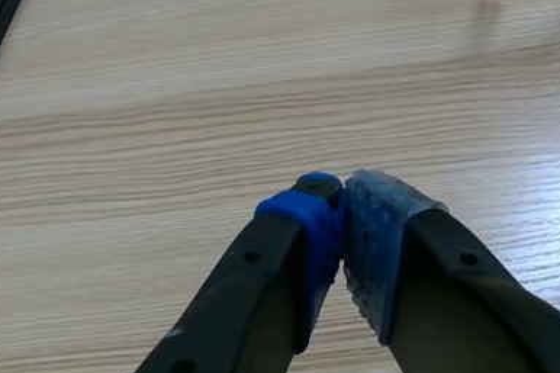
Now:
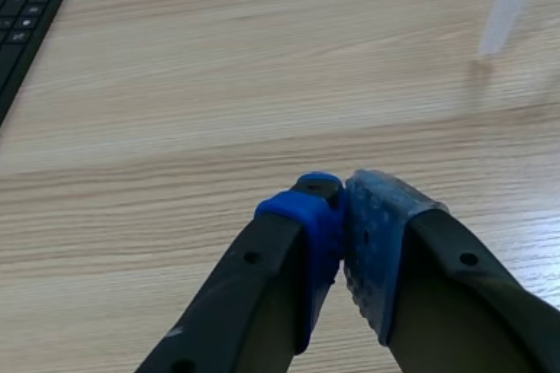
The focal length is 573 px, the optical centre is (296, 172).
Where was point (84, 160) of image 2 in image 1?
[76, 105]
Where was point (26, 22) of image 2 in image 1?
out of view
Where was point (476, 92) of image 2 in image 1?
[482, 31]
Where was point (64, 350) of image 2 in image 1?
[60, 297]
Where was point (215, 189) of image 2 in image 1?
[211, 133]
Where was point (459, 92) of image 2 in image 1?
[464, 32]
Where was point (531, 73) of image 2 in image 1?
[540, 11]
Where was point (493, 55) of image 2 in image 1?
out of view
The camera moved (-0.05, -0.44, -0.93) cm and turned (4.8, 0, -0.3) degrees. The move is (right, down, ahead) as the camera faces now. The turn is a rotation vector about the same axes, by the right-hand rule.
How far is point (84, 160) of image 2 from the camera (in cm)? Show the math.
In image 1: (76, 105)
Lens distortion: small
Corrected for the turn = (76, 105) rotated by (-4.8, 0, 0.3) degrees = (78, 152)
Parallax in y = 152 − 160 = -8 px, too small to triangulate
Depth ≈ 34.0 cm
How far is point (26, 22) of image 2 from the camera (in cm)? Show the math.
In image 1: out of view, so can't triangulate
Depth ≈ 43.8 cm
